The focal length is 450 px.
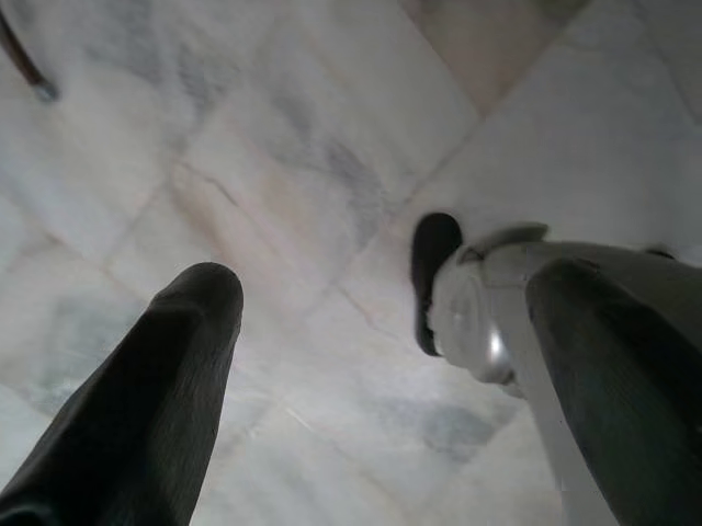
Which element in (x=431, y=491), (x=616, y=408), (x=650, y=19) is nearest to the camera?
(x=616, y=408)

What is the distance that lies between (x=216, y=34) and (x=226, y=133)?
0.403 feet

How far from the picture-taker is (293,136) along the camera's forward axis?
0.580 meters

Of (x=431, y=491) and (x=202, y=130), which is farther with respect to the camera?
(x=431, y=491)

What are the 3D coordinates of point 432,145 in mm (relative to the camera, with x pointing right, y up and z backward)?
(100, 150, -571)

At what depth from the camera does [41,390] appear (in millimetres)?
656

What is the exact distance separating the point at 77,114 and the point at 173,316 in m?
0.651

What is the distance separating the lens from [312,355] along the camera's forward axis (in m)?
0.619

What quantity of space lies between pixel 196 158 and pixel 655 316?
1.961 feet

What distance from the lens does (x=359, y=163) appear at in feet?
1.902

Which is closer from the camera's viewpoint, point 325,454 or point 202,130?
point 202,130

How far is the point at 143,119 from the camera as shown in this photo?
58.8cm

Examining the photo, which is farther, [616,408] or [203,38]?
[203,38]

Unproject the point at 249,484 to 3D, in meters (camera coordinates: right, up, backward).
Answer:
(-0.154, -0.327, -0.652)

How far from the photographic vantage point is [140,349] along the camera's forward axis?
67 mm

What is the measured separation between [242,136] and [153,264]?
217 mm

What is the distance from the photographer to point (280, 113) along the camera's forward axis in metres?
0.577

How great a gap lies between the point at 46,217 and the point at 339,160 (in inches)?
16.33

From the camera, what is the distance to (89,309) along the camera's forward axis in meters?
0.632

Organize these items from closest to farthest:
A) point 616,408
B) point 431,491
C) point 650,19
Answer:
1. point 616,408
2. point 650,19
3. point 431,491

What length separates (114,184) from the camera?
603 mm

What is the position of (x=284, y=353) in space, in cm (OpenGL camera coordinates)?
(-9.7, -12.7, -62.2)

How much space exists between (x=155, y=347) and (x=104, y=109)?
0.639m
